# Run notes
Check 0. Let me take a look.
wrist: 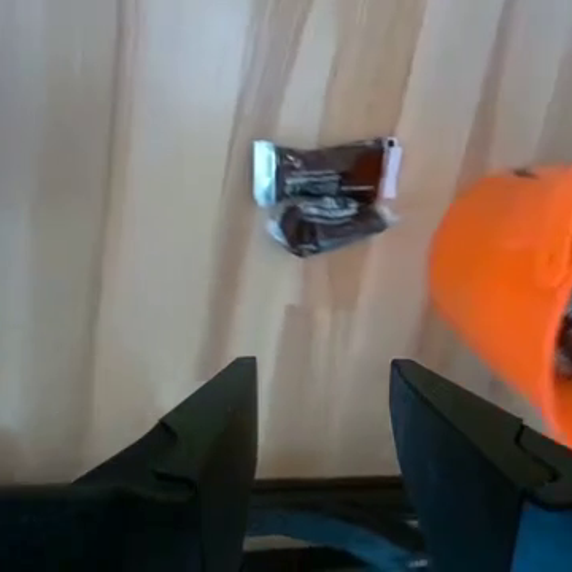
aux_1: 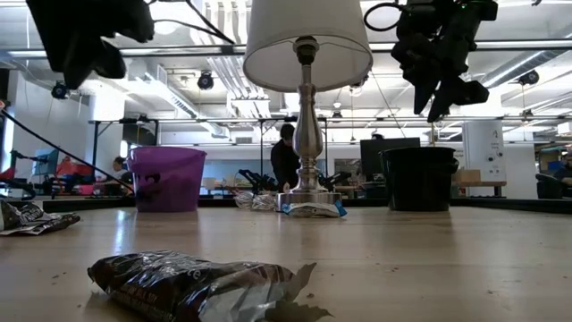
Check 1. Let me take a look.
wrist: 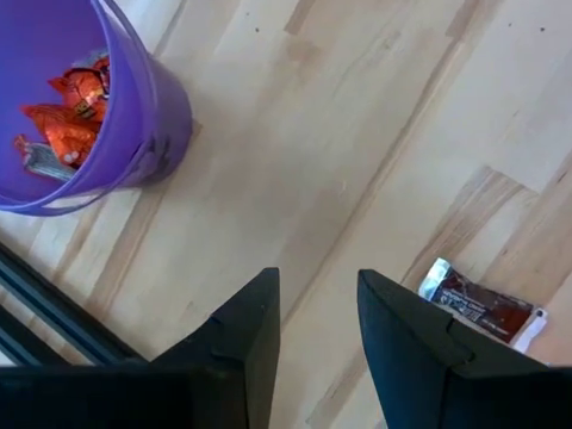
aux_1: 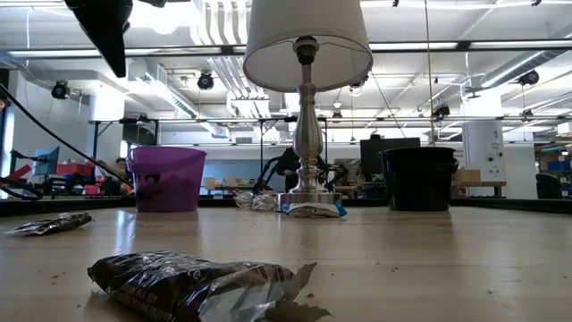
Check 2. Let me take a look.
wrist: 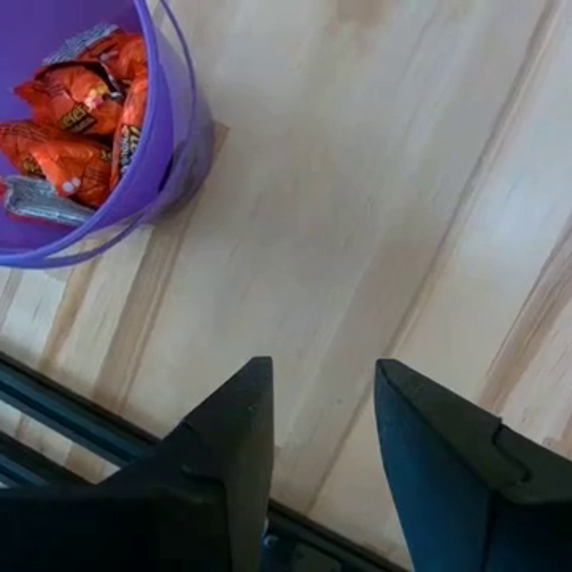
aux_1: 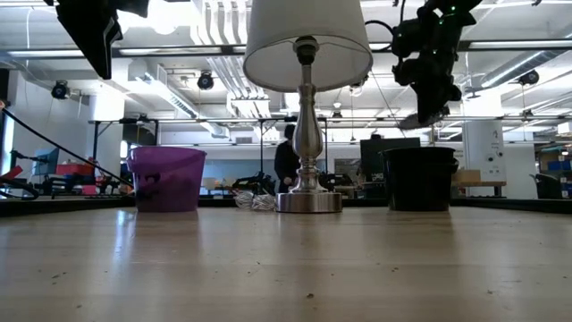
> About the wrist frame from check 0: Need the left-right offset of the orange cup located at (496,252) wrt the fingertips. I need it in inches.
Right 3.5 in.
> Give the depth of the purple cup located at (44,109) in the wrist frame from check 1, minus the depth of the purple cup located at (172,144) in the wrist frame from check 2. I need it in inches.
2.6 in.
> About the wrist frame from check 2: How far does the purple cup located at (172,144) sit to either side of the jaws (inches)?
Left 2.3 in.
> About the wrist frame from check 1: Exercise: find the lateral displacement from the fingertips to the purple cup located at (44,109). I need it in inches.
Left 7.7 in.
